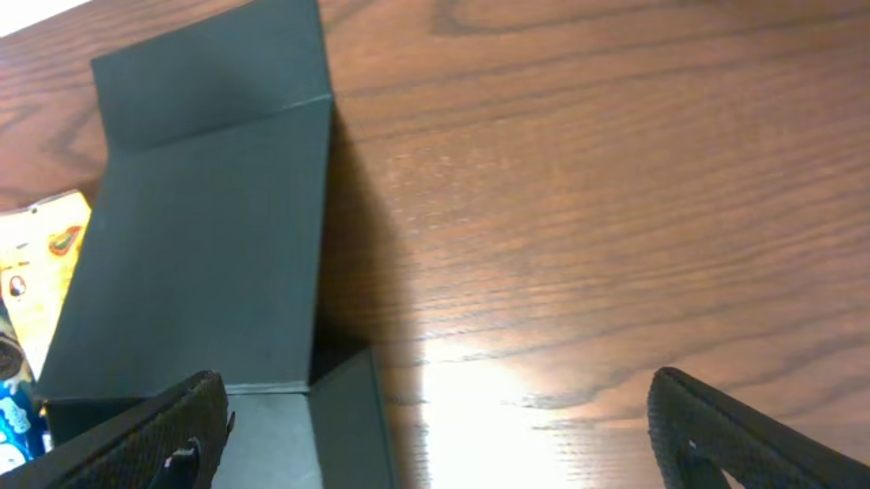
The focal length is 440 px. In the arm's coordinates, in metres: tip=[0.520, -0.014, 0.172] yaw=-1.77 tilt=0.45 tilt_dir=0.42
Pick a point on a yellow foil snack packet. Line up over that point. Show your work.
Yellow foil snack packet: pixel (41, 228)
Where the gripper would land: (513, 282)
Error right in the picture ≈ -0.365 m
Error up in the picture ≈ 0.029 m
Picture right, in the arm's axes = (cos(yaw), sin(yaw)) = (cos(-1.77), sin(-1.77)) = (-0.198, -0.980)
Picture up, in the arm's axes = (-sin(yaw), cos(yaw)) = (0.980, -0.198)
Move = error right × picture right + error up × picture up = -0.365 × (-0.198, -0.980) + 0.029 × (0.980, -0.198) = (0.101, 0.352) m
New position = tip + move = (0.520, -0.014) + (0.101, 0.352) = (0.621, 0.338) m
Length of the move = √(0.101² + 0.352²) = 0.366 m
Already lined up (within 0.02 m)? 0.366 ≥ 0.02, so no
